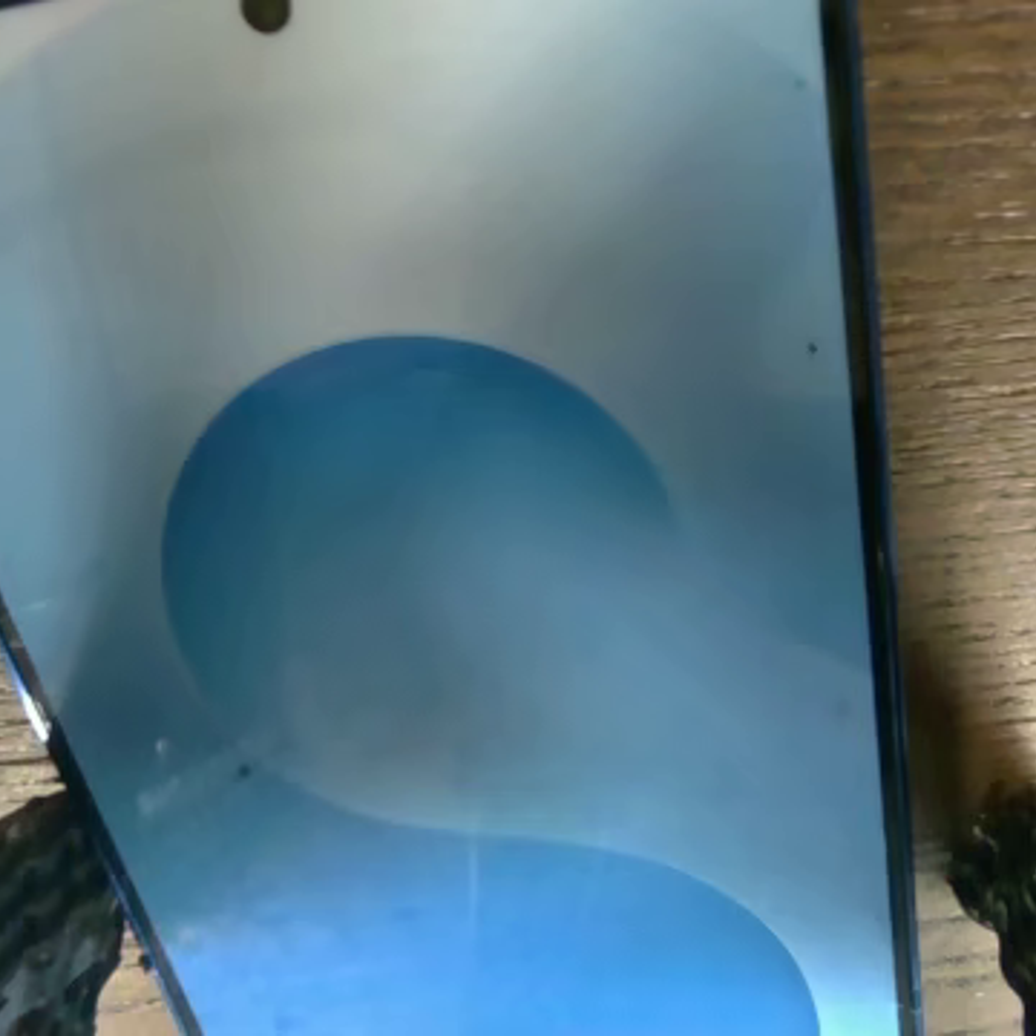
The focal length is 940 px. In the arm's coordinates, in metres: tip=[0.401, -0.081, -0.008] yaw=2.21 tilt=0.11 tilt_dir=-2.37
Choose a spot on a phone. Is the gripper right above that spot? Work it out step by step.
Phone: pixel (355, 292)
Where the gripper would land: (567, 850)
Offset right in the image ≈ -0.017 m
Offset up in the image ≈ 0.056 m
Image right, in the arm's axes = (cos(yaw), sin(yaw)) = (cos(2.21), sin(2.21)) = (-0.597, 0.803)
Image up, in the arm's axes = (-sin(yaw), cos(yaw)) = (-0.803, -0.597)
Move = offset right × image right + offset up × image up = -0.017 × (-0.597, 0.803) + 0.056 × (-0.803, -0.597) = (-0.035, -0.047) m
Target = tip + move = (0.401, -0.081) + (-0.035, -0.047) = (0.366, -0.128) m
Length of the move = √((-0.035)² + (-0.047)²) = 0.059 m
Lined up (within 0.02 m)? 0.059 ≥ 0.02, so no
